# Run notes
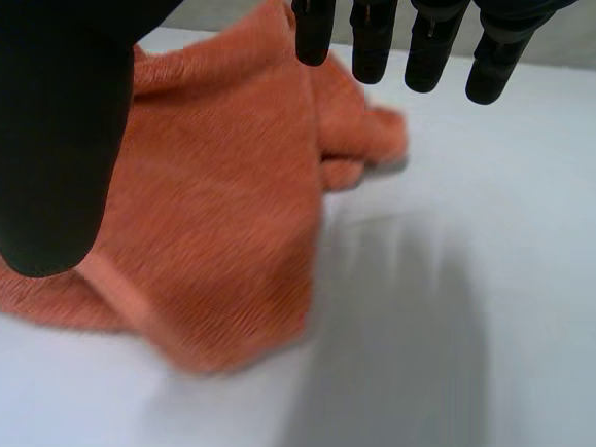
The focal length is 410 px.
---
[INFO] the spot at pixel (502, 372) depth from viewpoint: 0.174 m
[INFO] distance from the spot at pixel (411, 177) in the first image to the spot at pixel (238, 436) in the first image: 0.222 m
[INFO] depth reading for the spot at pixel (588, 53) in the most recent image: 0.589 m
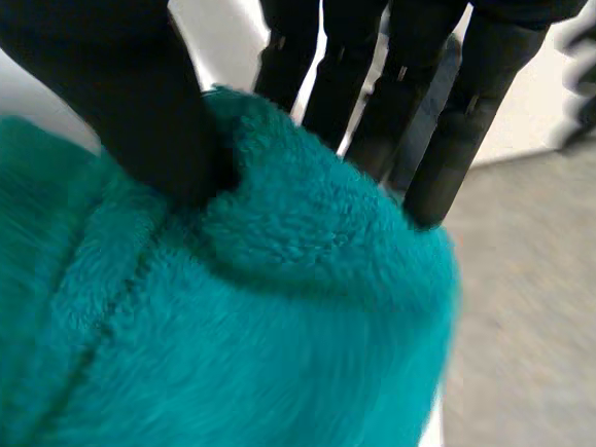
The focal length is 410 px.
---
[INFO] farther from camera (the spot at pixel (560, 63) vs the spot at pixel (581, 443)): The spot at pixel (560, 63)
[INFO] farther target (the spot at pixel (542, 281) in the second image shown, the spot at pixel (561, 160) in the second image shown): The spot at pixel (561, 160) in the second image shown
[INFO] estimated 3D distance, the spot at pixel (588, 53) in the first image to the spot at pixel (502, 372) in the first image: 0.617 m
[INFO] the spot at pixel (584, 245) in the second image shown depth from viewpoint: 0.695 m
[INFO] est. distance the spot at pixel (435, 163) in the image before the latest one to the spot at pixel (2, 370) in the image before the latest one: 0.311 m
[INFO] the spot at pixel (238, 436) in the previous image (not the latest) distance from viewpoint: 0.158 m
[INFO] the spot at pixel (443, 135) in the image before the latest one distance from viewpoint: 0.375 m
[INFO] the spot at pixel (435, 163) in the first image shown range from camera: 0.328 m
